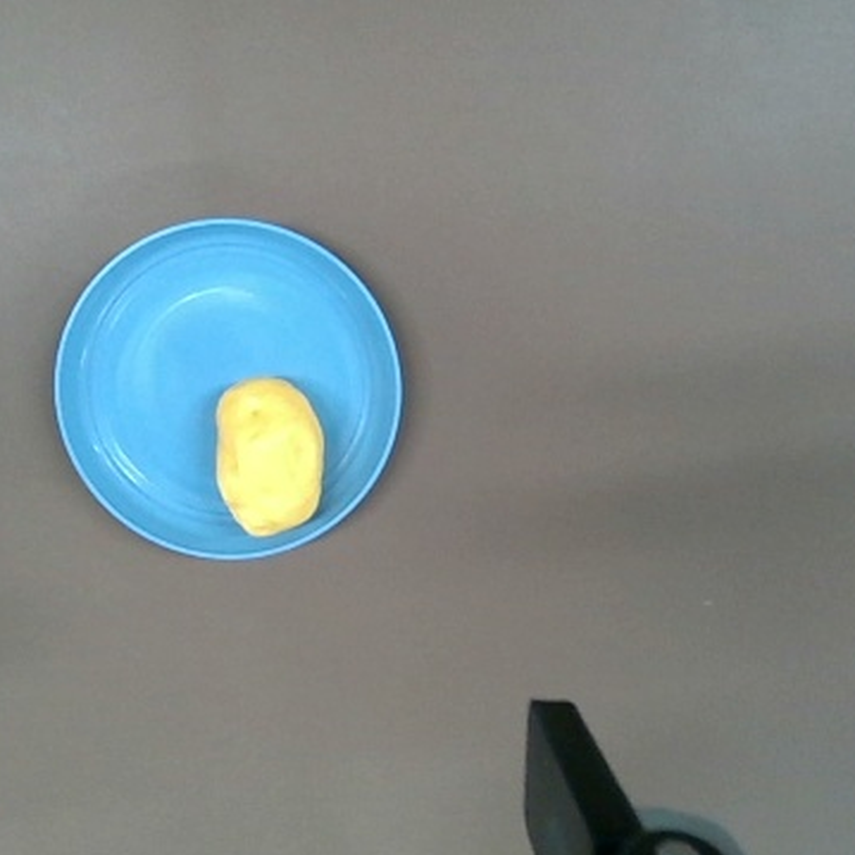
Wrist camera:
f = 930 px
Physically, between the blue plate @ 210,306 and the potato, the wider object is the blue plate.
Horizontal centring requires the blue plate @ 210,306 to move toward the right.
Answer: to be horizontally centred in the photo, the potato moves right.
